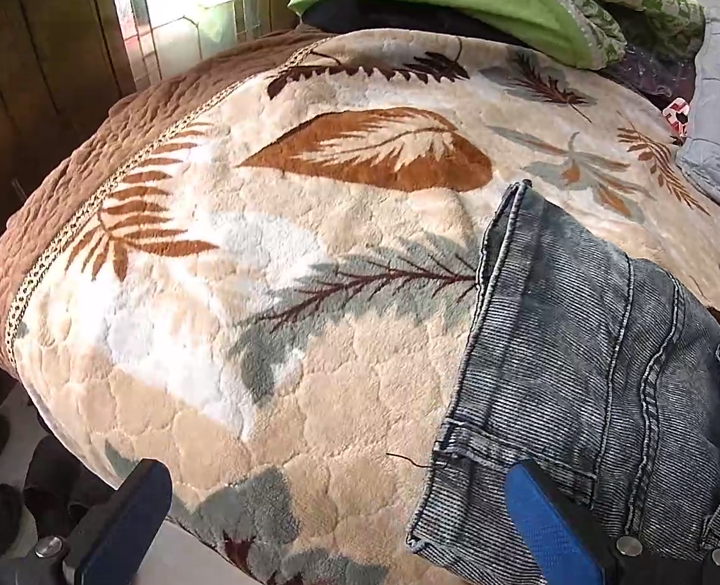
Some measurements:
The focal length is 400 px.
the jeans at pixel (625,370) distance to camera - 14.4 cm.
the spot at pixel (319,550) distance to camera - 13.4 cm.
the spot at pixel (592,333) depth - 14.7 cm.
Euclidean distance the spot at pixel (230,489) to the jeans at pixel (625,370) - 18.1 cm.
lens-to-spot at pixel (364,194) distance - 22.9 cm.
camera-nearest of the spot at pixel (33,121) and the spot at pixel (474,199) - The spot at pixel (474,199).
